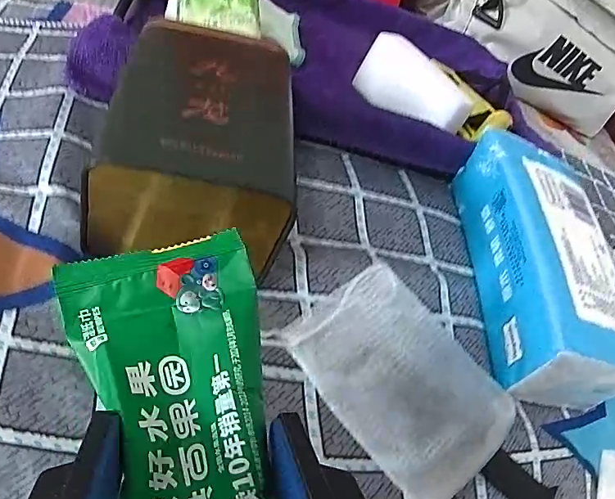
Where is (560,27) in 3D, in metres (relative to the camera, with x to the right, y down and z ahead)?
(0.287, -0.242, 0.463)

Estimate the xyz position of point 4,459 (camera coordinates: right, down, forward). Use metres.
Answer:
(-0.102, 0.072, 0.139)

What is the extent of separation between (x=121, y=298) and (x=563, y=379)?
0.220 metres

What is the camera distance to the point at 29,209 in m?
0.205

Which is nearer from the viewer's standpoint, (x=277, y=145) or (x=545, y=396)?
(x=277, y=145)

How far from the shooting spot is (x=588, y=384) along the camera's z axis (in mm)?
241

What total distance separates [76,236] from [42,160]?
0.051 m

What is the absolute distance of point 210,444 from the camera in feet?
0.357

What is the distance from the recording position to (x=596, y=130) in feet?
1.896

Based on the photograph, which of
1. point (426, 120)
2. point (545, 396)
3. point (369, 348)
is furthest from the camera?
point (426, 120)

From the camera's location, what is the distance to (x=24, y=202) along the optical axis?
20.6 centimetres

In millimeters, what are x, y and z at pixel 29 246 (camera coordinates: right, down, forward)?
(-120, -3, 195)

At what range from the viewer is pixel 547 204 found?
0.275 m

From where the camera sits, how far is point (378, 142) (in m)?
0.313

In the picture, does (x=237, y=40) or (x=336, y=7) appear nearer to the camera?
(x=237, y=40)

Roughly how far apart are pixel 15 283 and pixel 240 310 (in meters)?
0.117

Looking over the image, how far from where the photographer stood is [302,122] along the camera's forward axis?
29.9cm

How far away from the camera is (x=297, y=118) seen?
29.7cm

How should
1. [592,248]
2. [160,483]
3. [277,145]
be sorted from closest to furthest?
1. [160,483]
2. [277,145]
3. [592,248]

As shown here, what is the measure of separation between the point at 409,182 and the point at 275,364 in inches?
6.82

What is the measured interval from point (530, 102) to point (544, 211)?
32.9 cm

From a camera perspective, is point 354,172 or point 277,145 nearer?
point 277,145

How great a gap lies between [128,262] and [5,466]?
0.091m
